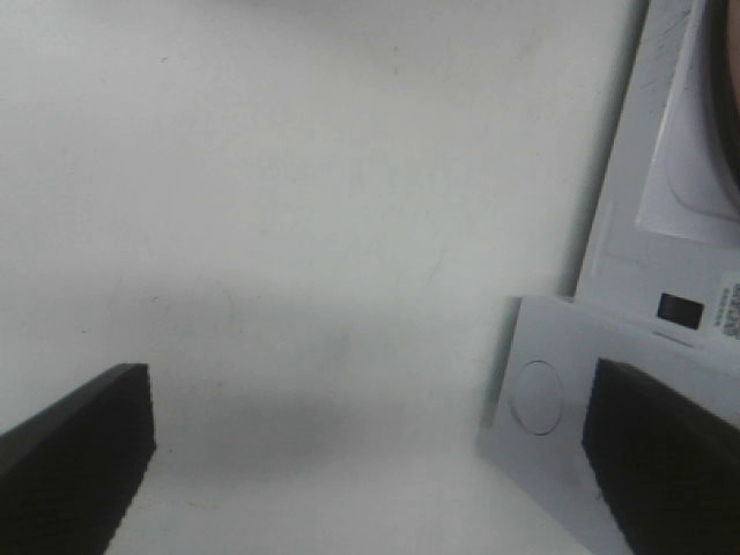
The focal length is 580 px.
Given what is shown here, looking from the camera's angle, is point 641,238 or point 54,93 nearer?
point 54,93

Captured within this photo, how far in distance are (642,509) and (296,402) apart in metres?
0.21

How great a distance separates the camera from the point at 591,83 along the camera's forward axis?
12.58 inches

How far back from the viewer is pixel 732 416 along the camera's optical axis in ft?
0.67

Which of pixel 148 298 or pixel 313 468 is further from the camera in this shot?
pixel 313 468

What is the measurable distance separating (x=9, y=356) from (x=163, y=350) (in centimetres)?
5.9

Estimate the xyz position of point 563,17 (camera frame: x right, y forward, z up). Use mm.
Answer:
(102, 307, 125)

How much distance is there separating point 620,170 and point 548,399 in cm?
12.4

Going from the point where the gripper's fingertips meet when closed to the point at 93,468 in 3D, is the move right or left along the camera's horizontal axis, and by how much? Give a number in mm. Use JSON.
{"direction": "left", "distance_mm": 46}

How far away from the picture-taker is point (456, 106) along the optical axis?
11.52 inches

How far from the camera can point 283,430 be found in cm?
28.8

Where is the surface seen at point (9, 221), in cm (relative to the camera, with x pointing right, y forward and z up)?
(-14.3, 23.1, 1.3)

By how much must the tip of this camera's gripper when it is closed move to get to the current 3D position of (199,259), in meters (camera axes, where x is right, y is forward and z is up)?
(-0.077, 0.139, 0.029)

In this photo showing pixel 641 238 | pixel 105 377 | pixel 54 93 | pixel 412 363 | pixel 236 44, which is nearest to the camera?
pixel 105 377

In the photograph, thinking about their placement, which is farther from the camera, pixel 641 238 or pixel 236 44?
pixel 641 238

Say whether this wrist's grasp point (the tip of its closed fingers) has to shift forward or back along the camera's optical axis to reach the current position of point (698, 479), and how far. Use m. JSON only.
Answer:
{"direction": "back", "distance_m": 0.035}

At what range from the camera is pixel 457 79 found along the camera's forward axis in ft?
0.95

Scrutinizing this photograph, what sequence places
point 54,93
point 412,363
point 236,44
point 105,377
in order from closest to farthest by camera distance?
point 105,377 → point 54,93 → point 236,44 → point 412,363

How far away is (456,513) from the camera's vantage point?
1.099 feet

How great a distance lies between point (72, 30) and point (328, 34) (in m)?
0.10

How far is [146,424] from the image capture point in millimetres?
117

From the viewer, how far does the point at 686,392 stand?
222 millimetres

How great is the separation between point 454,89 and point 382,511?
0.746 feet

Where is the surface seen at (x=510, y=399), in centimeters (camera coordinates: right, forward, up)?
(7.5, 31.1, -7.7)

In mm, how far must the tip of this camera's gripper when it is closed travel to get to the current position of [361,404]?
186

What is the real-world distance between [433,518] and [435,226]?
0.548ft

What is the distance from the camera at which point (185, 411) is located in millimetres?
268
